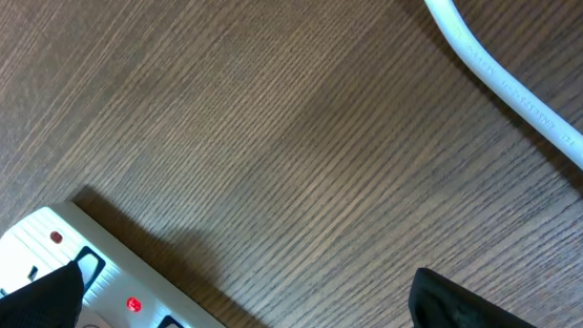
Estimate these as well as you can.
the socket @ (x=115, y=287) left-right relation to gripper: left
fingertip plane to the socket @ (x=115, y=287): 2 inches
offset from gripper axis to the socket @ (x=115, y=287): 2 inches to the left, 2 inches down
